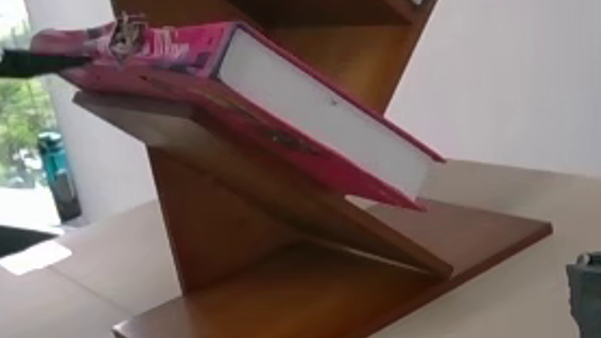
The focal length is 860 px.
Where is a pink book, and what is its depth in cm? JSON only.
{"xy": [220, 66], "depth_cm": 37.3}
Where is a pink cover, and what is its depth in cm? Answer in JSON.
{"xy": [148, 63], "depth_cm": 40.5}
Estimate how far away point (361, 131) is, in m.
0.414
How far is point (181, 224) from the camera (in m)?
0.636
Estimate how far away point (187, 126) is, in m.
0.481
